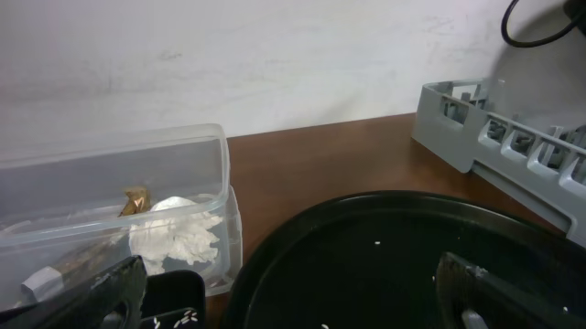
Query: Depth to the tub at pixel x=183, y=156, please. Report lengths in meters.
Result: The depth is 0.401 meters.
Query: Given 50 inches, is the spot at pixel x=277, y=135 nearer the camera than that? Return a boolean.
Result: True
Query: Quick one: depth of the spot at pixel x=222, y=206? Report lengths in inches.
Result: Somewhere near 9.8 inches.
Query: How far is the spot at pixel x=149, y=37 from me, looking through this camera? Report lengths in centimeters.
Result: 50.6 centimeters, roughly.
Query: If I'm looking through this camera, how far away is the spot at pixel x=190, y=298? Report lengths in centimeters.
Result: That's 26.5 centimeters.
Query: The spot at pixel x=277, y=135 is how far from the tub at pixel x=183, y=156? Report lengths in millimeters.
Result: Roughly 257 millimeters in a straight line.
